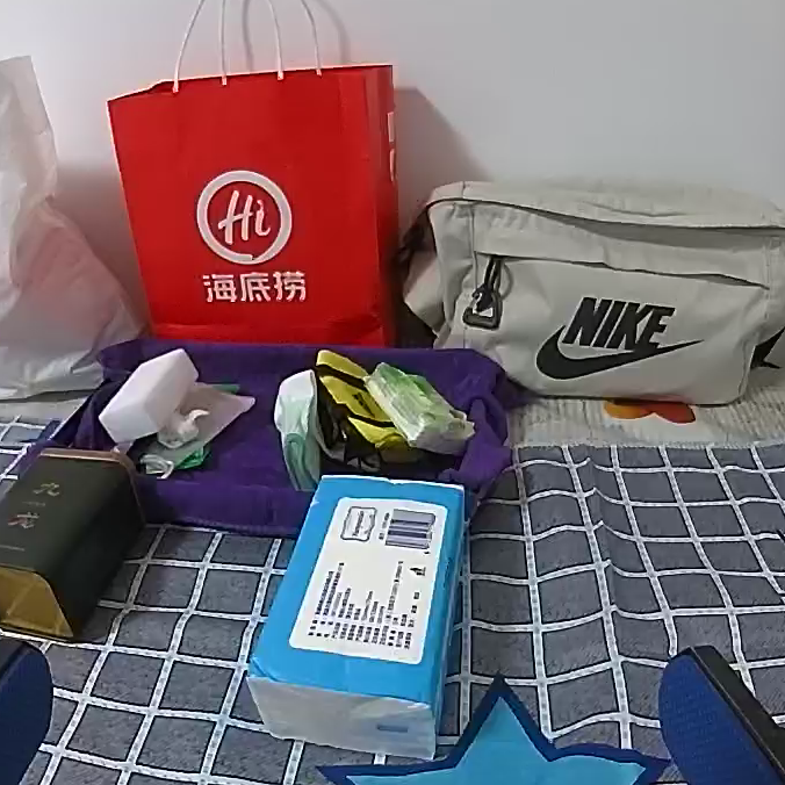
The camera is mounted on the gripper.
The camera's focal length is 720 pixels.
Operator: Which way should the camera pan to bring the purple towel at (210,503) to the centre of the view, right or left?
(A) left
(B) right
Robot: A
Operator: Suppose a toy car drives from the purple towel at (210,503) straight to the photo's right side. Does it have to cross the middle of the photo?
(A) yes
(B) no
Robot: A
